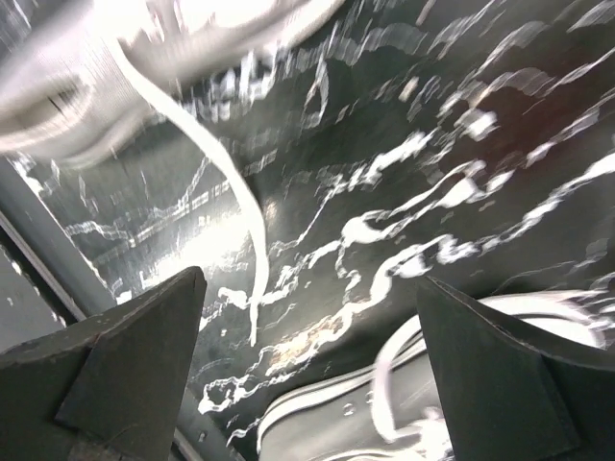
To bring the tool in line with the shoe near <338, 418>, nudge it right.
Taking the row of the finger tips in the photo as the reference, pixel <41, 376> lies below it.
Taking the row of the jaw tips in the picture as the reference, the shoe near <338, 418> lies below it.
